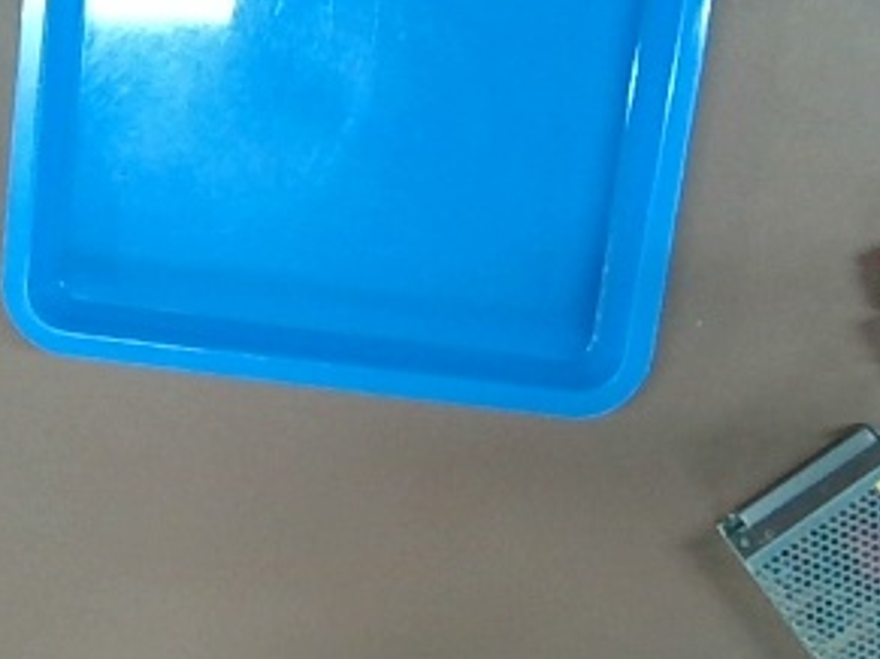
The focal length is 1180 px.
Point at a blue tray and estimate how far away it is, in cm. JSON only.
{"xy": [355, 104], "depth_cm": 60.3}
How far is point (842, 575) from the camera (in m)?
0.61
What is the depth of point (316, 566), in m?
0.65
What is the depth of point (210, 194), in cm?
61.1
